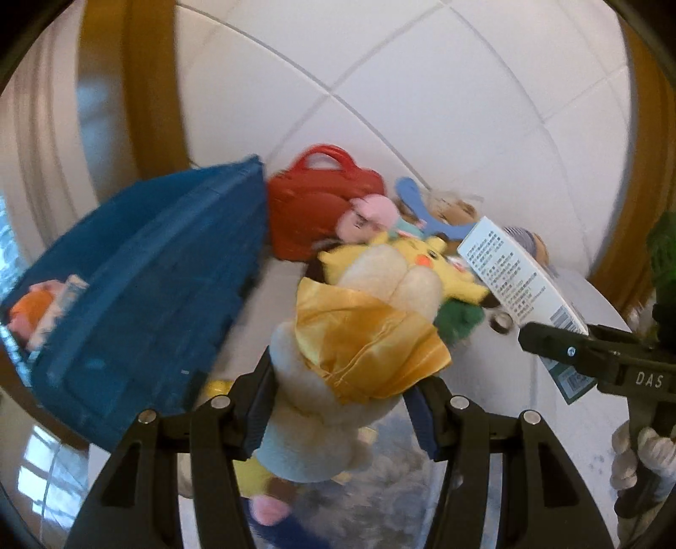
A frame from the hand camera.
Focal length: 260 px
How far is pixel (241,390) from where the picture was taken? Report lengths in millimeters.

About 82mm.

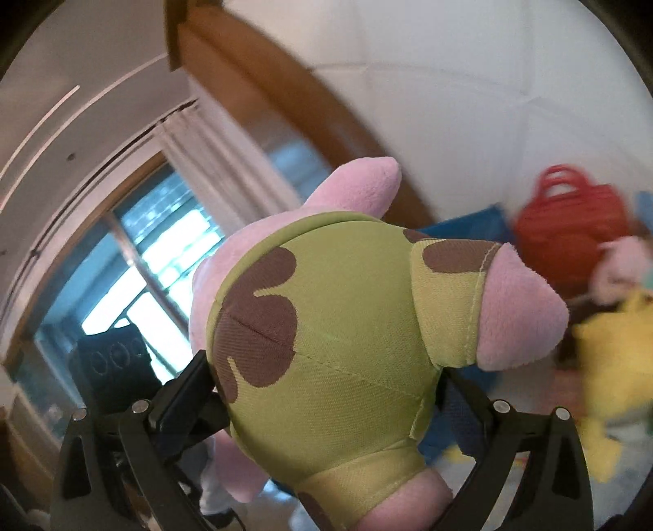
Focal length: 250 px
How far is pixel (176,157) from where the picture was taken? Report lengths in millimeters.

About 1234mm.

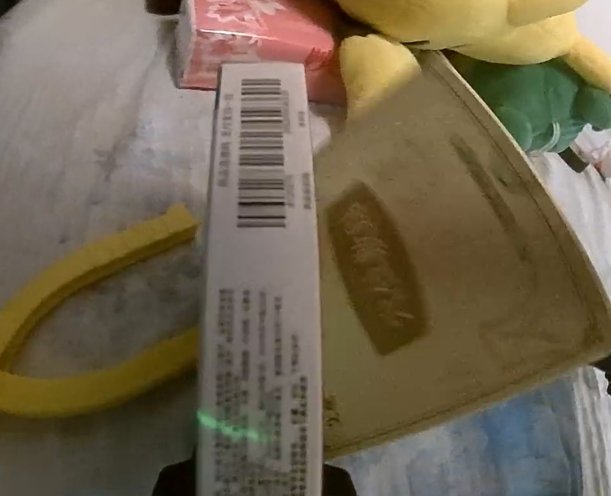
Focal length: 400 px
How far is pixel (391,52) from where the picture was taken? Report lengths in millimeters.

About 190mm.

